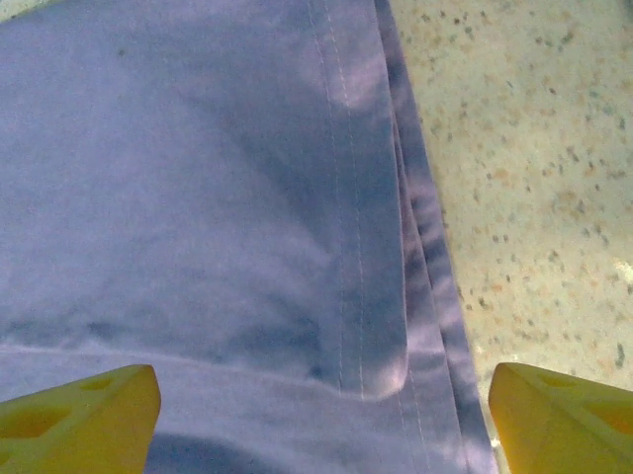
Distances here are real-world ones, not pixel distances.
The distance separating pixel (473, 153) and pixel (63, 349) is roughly 20.3 centimetres.
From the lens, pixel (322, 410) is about 15.9 centimetres away.
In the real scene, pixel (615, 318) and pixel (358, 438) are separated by 10.4 centimetres, point to point.
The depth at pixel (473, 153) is 13.1 centimetres.
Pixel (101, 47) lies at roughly 15.9 centimetres from the camera.
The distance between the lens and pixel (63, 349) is 18.7 centimetres.
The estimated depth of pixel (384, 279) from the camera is 13.9 centimetres.
